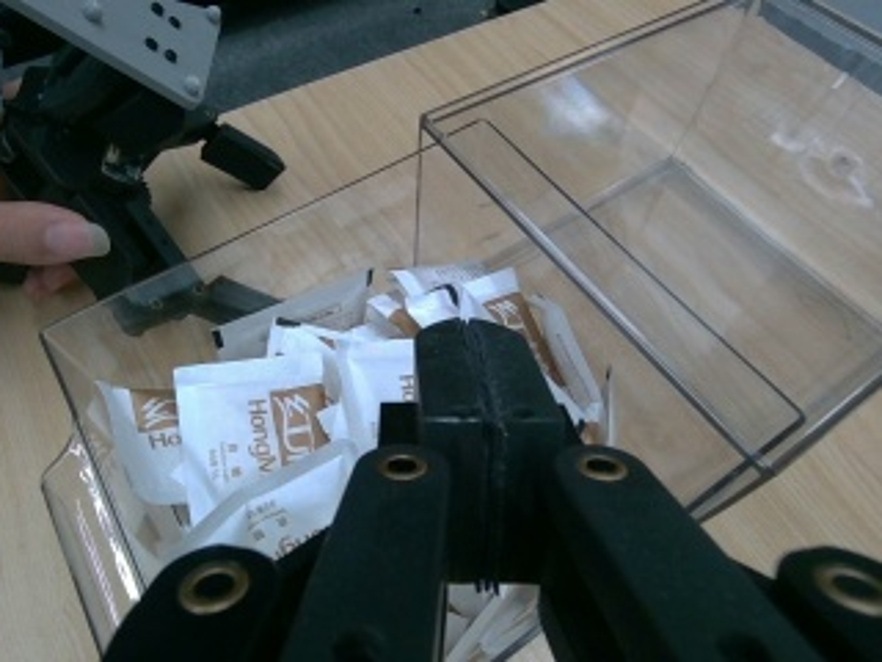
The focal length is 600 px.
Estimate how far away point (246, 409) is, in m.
0.198
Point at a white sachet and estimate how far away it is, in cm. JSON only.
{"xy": [252, 401], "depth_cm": 20.0}
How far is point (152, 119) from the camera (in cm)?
22.4
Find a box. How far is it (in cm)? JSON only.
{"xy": [723, 180], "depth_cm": 34.4}
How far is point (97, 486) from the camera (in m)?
0.157
